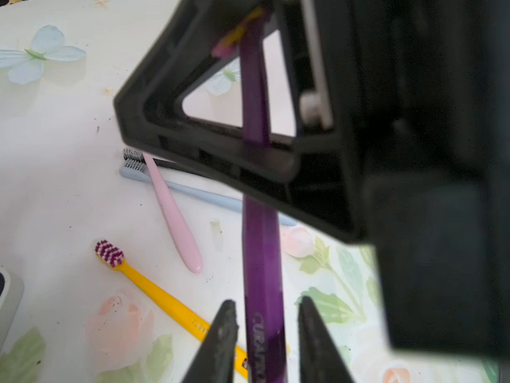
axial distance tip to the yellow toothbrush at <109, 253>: 10.4 cm
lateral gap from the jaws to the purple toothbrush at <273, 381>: right by 0.1 cm
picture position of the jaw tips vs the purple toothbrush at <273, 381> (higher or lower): higher
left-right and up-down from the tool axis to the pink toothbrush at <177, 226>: left by 8.6 cm and down by 8.1 cm
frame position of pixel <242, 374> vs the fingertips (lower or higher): lower
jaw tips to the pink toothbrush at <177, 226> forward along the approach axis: 14.2 cm
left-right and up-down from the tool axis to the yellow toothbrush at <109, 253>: left by 12.8 cm and down by 7.5 cm
